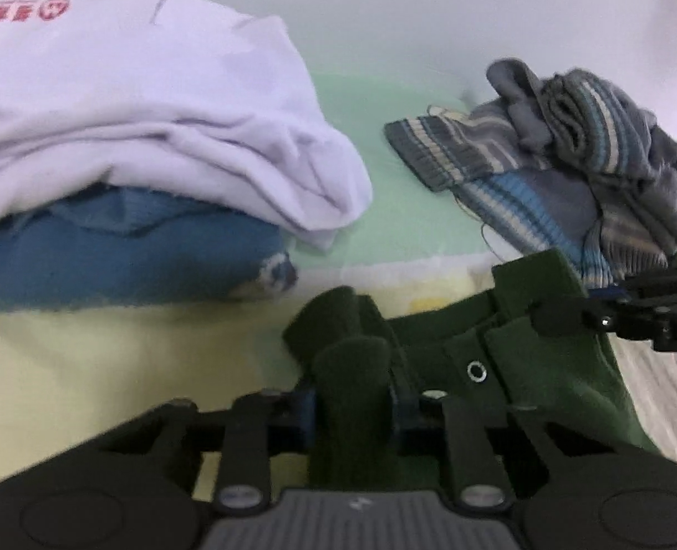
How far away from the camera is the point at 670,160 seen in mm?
277

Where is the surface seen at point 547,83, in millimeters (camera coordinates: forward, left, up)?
(280, -168, 157)

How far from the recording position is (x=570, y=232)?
29.5 centimetres

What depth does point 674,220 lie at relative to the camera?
0.289 metres

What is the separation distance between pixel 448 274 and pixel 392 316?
0.185 feet

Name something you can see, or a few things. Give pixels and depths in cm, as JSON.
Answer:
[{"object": "dark green garment", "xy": [439, 350], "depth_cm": 18.3}, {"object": "pale yellow-green sheet", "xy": [73, 379], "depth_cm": 13.6}]

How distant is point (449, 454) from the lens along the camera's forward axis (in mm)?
74

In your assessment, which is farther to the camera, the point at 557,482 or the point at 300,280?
the point at 300,280

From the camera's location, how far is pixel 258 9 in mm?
291

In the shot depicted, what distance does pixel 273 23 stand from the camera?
0.776 feet

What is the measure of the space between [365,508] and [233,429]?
0.036m

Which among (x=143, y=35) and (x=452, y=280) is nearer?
(x=143, y=35)

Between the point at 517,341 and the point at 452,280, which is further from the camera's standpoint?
the point at 452,280

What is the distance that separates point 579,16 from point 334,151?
0.425 metres

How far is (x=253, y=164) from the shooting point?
15.0 centimetres

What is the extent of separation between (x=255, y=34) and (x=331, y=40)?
0.473ft

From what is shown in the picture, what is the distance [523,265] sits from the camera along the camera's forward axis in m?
0.187

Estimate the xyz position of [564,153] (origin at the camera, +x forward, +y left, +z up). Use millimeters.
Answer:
(293, -184, 100)
